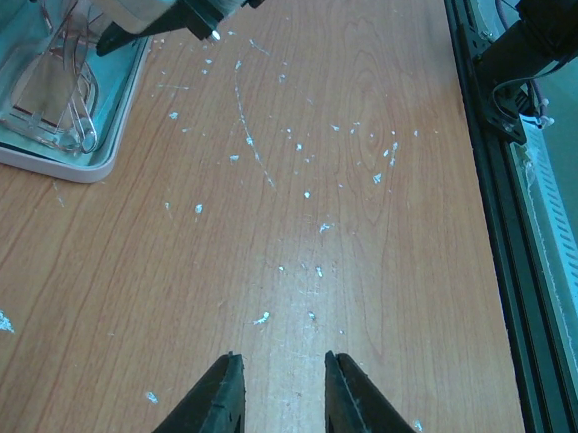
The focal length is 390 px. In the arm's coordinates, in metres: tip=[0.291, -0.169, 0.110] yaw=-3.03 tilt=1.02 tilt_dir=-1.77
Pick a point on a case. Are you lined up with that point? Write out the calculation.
Case: pixel (58, 167)
Going straight down, the gripper lands at: (183, 415)
Error right in the picture: about -0.078 m
Error up in the picture: about 0.105 m
Picture right, in the arm's axes = (cos(yaw), sin(yaw)) = (cos(-3.03), sin(-3.03)) = (-0.994, -0.111)
Picture up, in the arm's axes = (-sin(yaw), cos(yaw)) = (0.111, -0.994)
Move = error right * picture right + error up * picture up = -0.078 * (-0.994, -0.111) + 0.105 * (0.111, -0.994) = (0.089, -0.096) m
Target = tip + move = (0.291, -0.169) + (0.089, -0.096) = (0.380, -0.265) m
Distance to move = sqrt(0.089^2 + (-0.096)^2) = 0.131 m
Lined up (within 0.02 m)? 0.131 >= 0.02, so no
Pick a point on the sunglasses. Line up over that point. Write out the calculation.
Sunglasses: pixel (43, 85)
Going straight down, the gripper lands at: (183, 415)
Error right in the picture: about -0.098 m
Error up in the picture: about 0.153 m
Picture right, in the arm's axes = (cos(yaw), sin(yaw)) = (cos(-3.03), sin(-3.03)) = (-0.994, -0.111)
Picture up, in the arm's axes = (-sin(yaw), cos(yaw)) = (0.111, -0.994)
Move = error right * picture right + error up * picture up = -0.098 * (-0.994, -0.111) + 0.153 * (0.111, -0.994) = (0.114, -0.141) m
Target = tip + move = (0.291, -0.169) + (0.114, -0.141) = (0.405, -0.310) m
Distance to move = sqrt(0.114^2 + (-0.141)^2) = 0.181 m
Lined up to begin with (within 0.02 m)? 0.181 >= 0.02, so no
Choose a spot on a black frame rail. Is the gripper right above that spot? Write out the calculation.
Black frame rail: pixel (493, 195)
Going straight down, the gripper lands at: (183, 415)
Error right in the picture: about 0.282 m
Error up in the picture: about 0.210 m
Picture right, in the arm's axes = (cos(yaw), sin(yaw)) = (cos(-3.03), sin(-3.03)) = (-0.994, -0.111)
Picture up, in the arm's axes = (-sin(yaw), cos(yaw)) = (0.111, -0.994)
Move = error right * picture right + error up * picture up = 0.282 * (-0.994, -0.111) + 0.210 * (0.111, -0.994) = (-0.257, -0.240) m
Target = tip + move = (0.291, -0.169) + (-0.257, -0.240) = (0.034, -0.409) m
Distance to move = sqrt((-0.257)^2 + (-0.240)^2) = 0.352 m
Lined up (within 0.02 m)? 0.352 >= 0.02, so no
